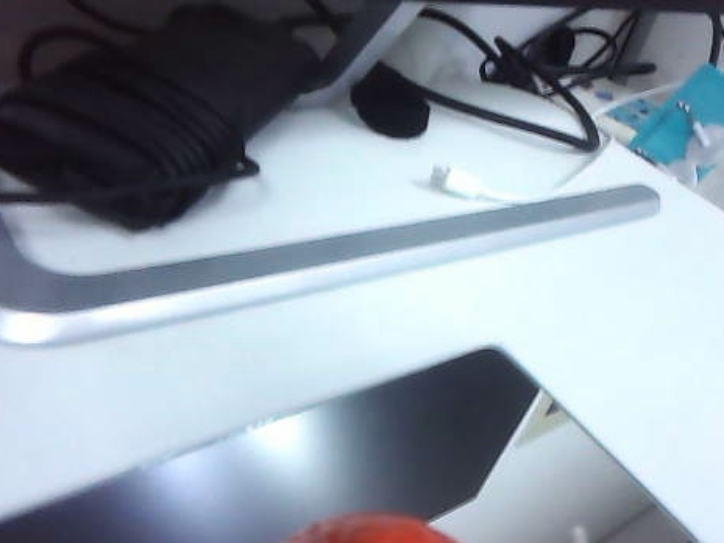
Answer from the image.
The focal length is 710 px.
From the lens, the spot at (570, 155) is about 0.40 meters away.
From the lens, the spot at (707, 145) is about 0.45 meters away.
From the lens, the spot at (596, 14) is about 0.58 meters away.
From the lens, the spot at (83, 520) is about 0.16 meters away.
From the lens, the spot at (136, 175) is about 0.24 meters away.
From the lens, the spot at (472, 429) is about 0.21 meters away.
From the spot at (570, 155) to the spot at (596, 14) it is 0.24 meters.
